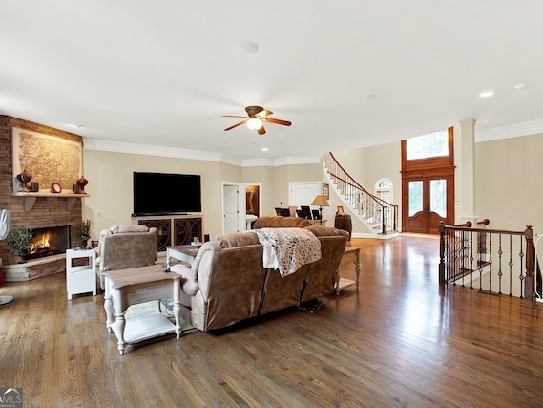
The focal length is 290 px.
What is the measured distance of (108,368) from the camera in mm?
2350

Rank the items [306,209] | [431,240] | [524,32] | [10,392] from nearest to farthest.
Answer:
1. [10,392]
2. [524,32]
3. [306,209]
4. [431,240]

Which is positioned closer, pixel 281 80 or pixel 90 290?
pixel 281 80

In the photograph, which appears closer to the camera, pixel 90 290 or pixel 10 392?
pixel 10 392

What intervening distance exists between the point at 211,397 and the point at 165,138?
226 inches

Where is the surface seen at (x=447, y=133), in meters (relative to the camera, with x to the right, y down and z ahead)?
(6.34, -2.55, 10.48)

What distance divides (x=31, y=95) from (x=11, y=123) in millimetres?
1655

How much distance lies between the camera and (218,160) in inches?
338

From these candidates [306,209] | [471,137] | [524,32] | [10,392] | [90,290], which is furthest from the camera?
[306,209]

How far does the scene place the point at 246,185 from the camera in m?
9.81

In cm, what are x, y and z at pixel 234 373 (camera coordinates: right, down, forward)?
(-30, 136, 230)

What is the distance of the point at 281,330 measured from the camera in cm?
308

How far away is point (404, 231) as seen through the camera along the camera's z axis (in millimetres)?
11631

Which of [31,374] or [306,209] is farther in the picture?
[306,209]

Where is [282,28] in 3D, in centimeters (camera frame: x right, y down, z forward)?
(10, -148, 242)

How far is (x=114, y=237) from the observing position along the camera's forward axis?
4311mm

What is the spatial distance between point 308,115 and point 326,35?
2.41 metres

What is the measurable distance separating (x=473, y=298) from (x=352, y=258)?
1681 mm

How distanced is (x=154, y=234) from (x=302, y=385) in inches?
136

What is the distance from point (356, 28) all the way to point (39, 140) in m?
5.96

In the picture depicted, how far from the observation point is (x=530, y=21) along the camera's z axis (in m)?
2.41

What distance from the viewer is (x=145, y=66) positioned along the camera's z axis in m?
3.10

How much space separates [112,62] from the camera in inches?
117
